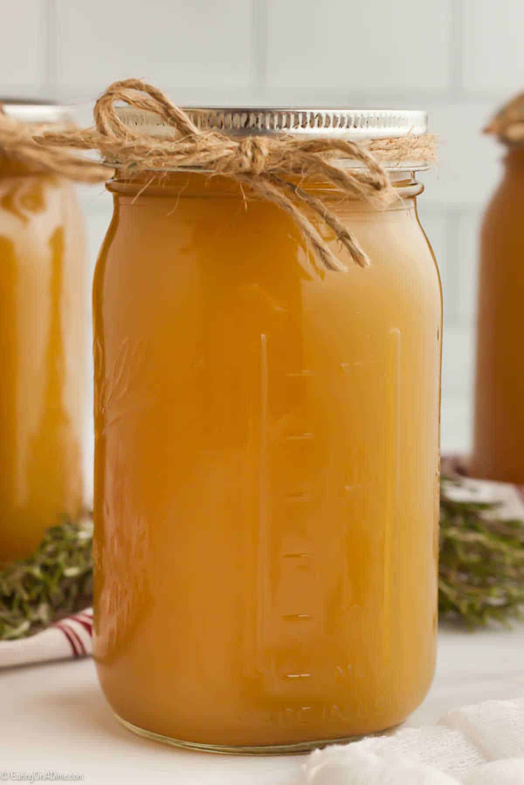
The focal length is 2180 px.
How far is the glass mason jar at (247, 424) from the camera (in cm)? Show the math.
Edge pixels: (235, 182), (235, 751)
Real span ≈ 14.8 cm
Apparent span = 751 − 182 = 569 px
Distance from the camera = focal length × real span ÷ apparent span = 2180 × 14.8 ÷ 569 = 56.7 cm
